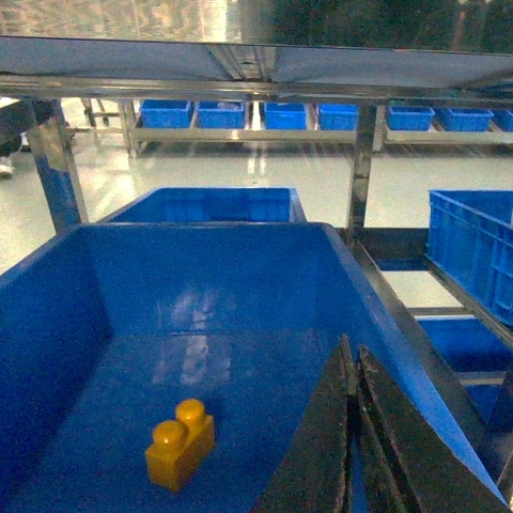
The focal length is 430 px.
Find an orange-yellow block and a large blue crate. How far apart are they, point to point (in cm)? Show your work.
Orange-yellow block: at (184, 440), depth ≈ 38.9 cm
Large blue crate: at (167, 203), depth ≈ 102.4 cm
Difference across the image ≈ 38.4 cm
Depth difference = 102.4 - 38.9 = 63.5 cm
Straight-line distance = √(difference across the image² + depth difference²) = √(38.4² + 63.5²) = 74.2 cm
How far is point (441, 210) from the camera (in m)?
0.992
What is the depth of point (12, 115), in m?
0.790
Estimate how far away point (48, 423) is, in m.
0.445
